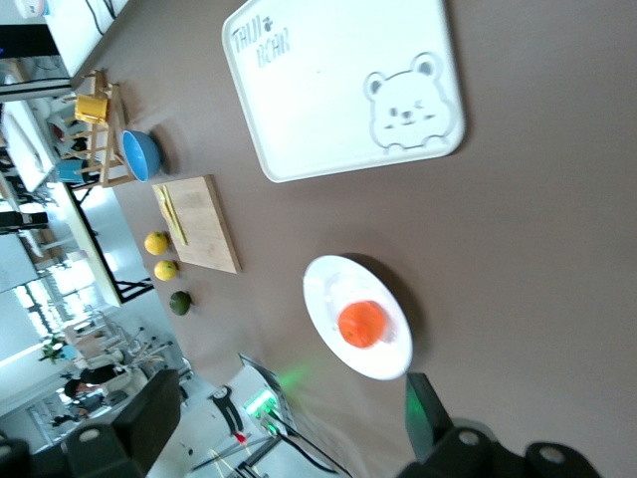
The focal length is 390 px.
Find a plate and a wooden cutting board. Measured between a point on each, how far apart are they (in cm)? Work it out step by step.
Plate: pixel (336, 281), depth ≈ 65.8 cm
Wooden cutting board: pixel (193, 196), depth ≈ 92.5 cm
Gap in the image plane ≈ 37.6 cm
Depth gap = 92.5 − 65.8 = 26.7 cm
Total distance = √(gap in the image plane² + depth gap²) = √(37.6² + 26.7²) = 46.1 cm
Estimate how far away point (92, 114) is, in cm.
101.2
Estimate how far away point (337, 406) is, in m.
0.849
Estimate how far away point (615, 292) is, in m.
0.369
